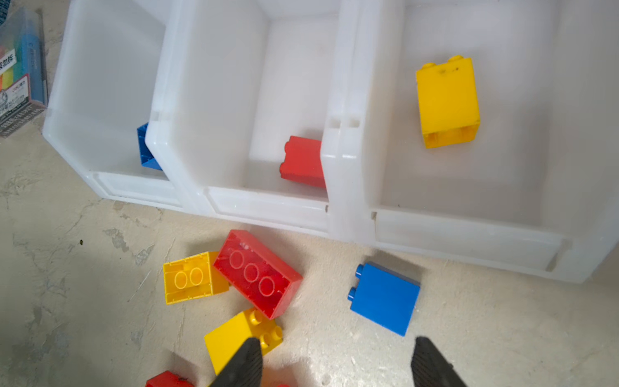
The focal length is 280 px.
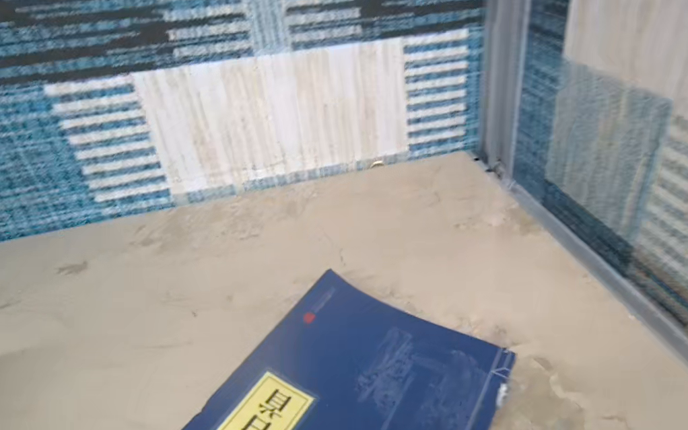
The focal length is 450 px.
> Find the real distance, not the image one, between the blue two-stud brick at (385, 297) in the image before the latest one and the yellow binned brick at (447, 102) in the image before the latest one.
Straight line: 12.0cm.
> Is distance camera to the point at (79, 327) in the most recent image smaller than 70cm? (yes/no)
Yes.
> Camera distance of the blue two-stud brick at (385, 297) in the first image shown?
Maybe 17.8cm.
